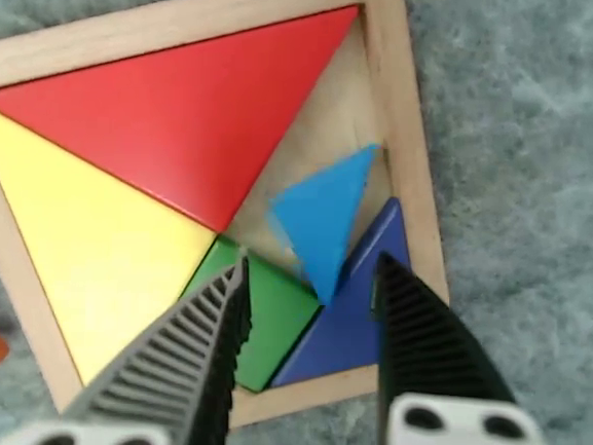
The distance between the lens and the large yellow triangle near x=86, y=247 is 12.7 cm.
The distance between the camera and the light blue triangle near x=322, y=215 comes out to 12.8 cm.
From where the picture was taken, the point at x=370, y=336 is about 14.1 cm away.
Judging by eye, the point at x=123, y=325 is 13.3 cm from the camera.
In this image, the depth of the large red triangle near x=188, y=111 is roughly 12.0 cm.
